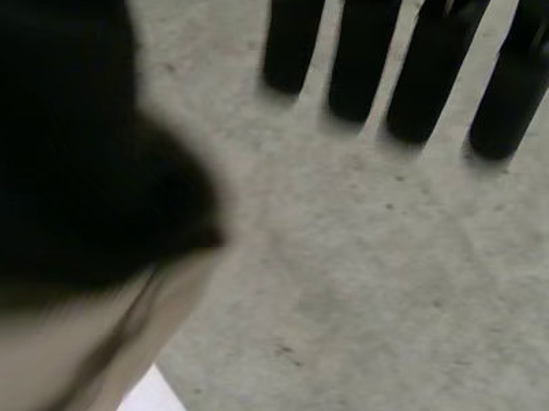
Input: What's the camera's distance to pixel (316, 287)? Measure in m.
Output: 0.49 metres
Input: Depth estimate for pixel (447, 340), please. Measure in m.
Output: 0.48 metres
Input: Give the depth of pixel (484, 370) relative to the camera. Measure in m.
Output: 0.48 metres
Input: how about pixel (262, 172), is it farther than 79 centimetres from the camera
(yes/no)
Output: no
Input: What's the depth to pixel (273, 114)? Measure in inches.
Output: 20 inches
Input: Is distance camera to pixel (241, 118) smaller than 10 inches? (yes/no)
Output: no
